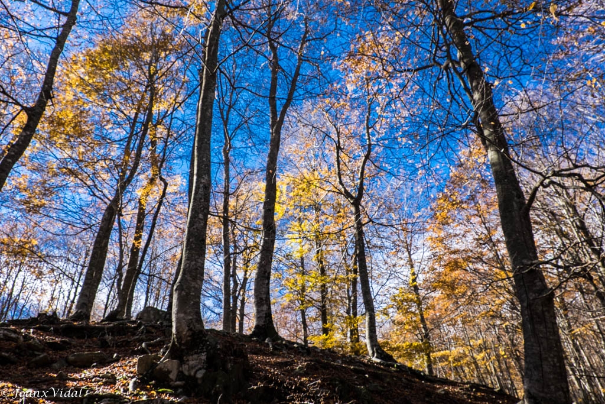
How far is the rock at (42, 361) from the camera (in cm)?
377.9
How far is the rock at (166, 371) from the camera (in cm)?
310.4
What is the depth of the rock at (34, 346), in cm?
423.0
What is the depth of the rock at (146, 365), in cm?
326.0
